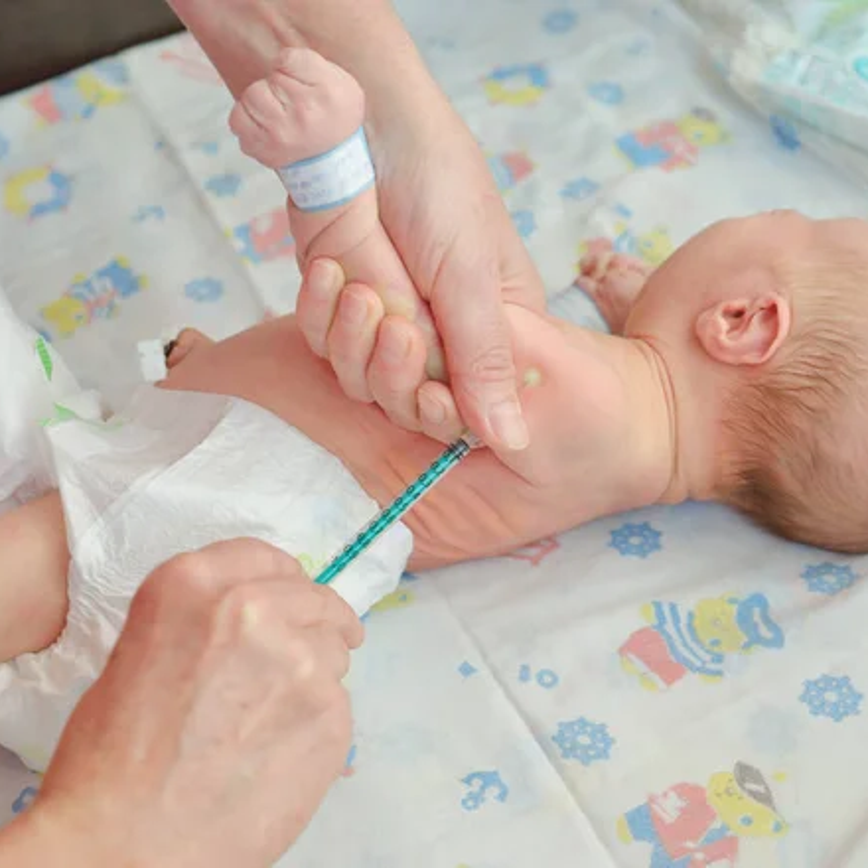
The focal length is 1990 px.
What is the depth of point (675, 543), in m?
0.706
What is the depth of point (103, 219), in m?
0.802
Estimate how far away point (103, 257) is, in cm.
78.6
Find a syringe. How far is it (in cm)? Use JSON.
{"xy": [399, 507], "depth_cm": 58.6}
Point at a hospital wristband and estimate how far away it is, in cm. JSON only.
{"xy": [330, 176], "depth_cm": 56.3}
